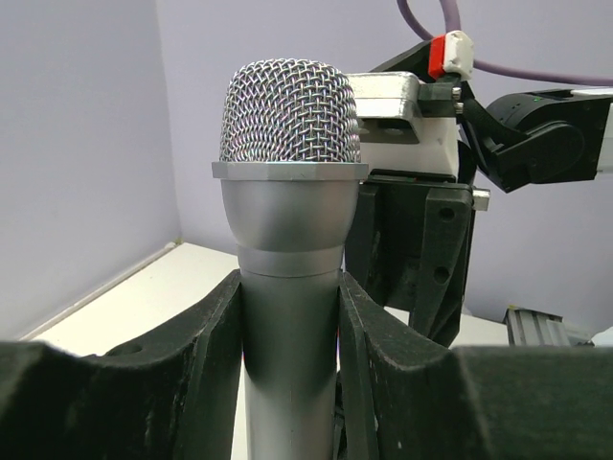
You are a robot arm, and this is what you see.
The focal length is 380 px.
Operator: What depth would a depth sensor at the camera report for the spot at x=523, y=81? Use centimetres. Number only.
Robot: 56.0
Operator: Is the spot at x=597, y=104 more than 40 cm from where the picture was taken? Write 1 for yes and 0 for no.
Robot: 0
Operator: I'd like the distance from the camera to the spot at x=297, y=77. Use centimetres. Number only.
Robot: 10.5
Operator: Verify: the spot at x=549, y=320 has smaller depth from the camera than the spot at x=6, y=192. Write 1 for yes and 0 for no.
Robot: 0
Operator: Distance, the spot at x=597, y=104 to the spot at x=297, y=77? Use centimetres. Number only.
Robot: 24.1
Operator: Find the distance between the spot at x=161, y=412 and the camera. Use centimetres. Number only.
Robot: 6.2
